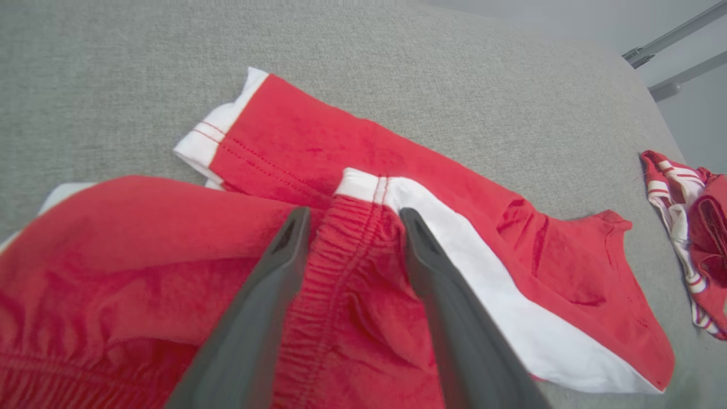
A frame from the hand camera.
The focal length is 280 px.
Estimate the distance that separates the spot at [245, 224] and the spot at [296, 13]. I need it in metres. 0.164 metres
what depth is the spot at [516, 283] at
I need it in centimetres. 14.5 centimetres
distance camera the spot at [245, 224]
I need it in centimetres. 10.4 centimetres
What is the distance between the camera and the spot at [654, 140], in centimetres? 31.6 centimetres
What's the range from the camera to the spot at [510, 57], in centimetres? 26.0 centimetres
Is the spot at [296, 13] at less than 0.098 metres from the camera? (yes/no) No
